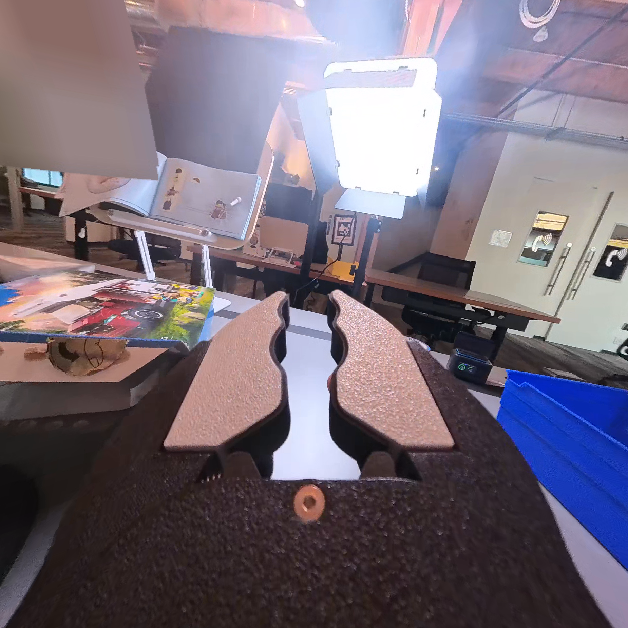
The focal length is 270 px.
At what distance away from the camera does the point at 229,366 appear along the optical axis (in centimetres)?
8.4

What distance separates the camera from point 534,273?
445.2cm

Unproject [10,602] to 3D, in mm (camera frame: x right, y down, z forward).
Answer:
(-147, 139, 130)

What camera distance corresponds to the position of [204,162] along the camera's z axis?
1.718 feet

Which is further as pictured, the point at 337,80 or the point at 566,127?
the point at 566,127

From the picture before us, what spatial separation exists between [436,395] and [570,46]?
5.044 meters

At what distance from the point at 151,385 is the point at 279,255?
1802mm

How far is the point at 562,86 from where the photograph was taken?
3.422m

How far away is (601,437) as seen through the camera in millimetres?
278

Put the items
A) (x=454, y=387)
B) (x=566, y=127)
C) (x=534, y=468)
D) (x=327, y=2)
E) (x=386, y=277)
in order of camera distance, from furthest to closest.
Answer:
(x=566, y=127) → (x=386, y=277) → (x=327, y=2) → (x=534, y=468) → (x=454, y=387)

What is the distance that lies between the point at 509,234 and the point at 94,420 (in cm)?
543.5

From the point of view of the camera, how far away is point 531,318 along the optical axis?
1.774 metres

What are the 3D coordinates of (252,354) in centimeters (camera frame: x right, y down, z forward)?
(-2.0, 1.3, 8.9)

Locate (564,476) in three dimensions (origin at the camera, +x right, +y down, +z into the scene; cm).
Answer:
(27.9, 18.2, 31.2)

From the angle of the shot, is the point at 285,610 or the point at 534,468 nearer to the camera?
the point at 285,610

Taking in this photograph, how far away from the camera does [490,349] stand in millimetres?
616

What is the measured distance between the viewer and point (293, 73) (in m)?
4.043

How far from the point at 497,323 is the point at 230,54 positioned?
191.8cm

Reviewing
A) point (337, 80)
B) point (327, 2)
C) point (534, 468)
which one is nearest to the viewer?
point (534, 468)

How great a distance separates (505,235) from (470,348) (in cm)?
478.0

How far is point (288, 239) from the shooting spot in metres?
1.878

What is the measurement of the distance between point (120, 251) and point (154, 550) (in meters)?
3.006

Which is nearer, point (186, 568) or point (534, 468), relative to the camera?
point (186, 568)
